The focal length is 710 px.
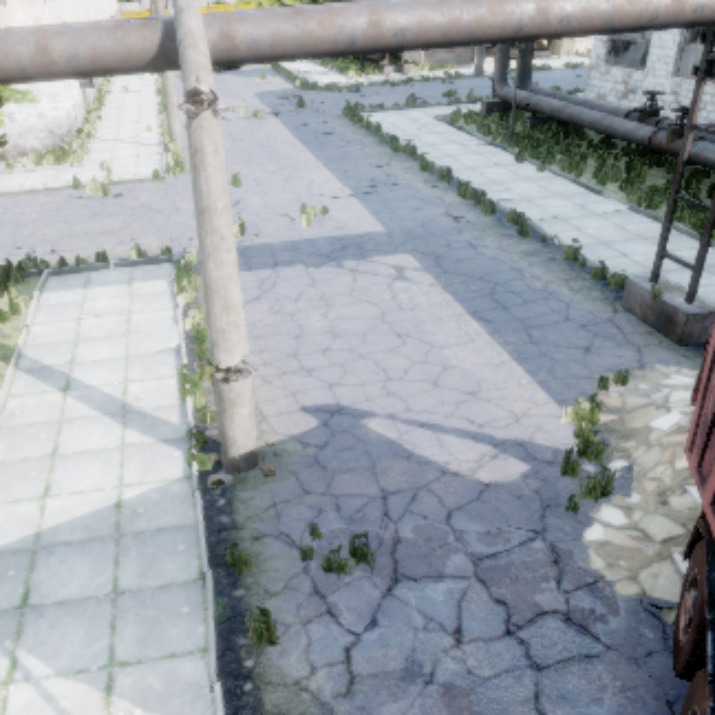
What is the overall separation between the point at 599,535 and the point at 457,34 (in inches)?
255

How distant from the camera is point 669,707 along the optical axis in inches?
254

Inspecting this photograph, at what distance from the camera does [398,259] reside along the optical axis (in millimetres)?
16925

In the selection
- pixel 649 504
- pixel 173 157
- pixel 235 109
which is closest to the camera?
pixel 649 504

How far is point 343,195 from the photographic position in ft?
71.7

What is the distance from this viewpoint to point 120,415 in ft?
35.3

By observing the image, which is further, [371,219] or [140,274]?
[371,219]

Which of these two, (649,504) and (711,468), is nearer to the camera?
(711,468)

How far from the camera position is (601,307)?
14.3m

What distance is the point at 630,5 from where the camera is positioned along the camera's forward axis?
33.1 feet

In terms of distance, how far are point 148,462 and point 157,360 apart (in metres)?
3.18

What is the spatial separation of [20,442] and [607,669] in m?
8.32

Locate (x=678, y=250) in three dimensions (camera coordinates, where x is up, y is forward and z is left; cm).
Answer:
(230, 1709, -706)

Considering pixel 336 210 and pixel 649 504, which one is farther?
pixel 336 210

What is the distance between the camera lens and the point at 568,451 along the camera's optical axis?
9.46 metres

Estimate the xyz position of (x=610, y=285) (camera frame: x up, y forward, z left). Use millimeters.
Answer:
(1374, 15240, -5014)

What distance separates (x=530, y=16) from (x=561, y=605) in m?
7.30

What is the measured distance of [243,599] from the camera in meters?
7.44

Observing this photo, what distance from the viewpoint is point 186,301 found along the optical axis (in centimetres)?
1476

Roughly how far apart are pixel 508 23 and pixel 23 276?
1180 cm

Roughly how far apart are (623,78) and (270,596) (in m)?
29.4

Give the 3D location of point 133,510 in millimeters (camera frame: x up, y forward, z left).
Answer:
(-1997, 8725, 2916)

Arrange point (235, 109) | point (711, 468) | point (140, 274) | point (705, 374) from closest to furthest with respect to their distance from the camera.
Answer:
point (711, 468), point (705, 374), point (140, 274), point (235, 109)
